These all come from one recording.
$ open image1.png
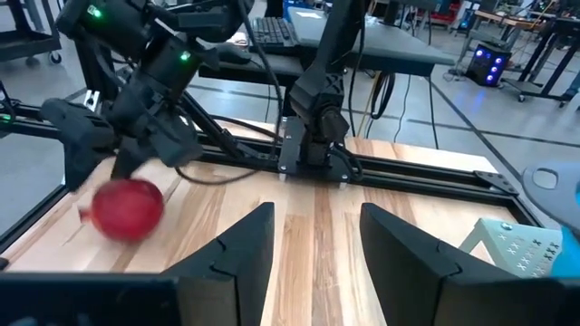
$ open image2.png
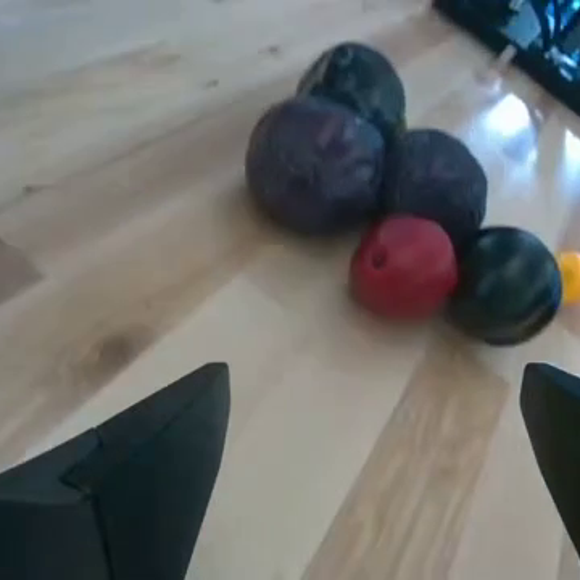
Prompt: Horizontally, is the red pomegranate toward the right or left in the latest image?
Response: right

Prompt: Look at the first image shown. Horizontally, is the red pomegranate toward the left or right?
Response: left

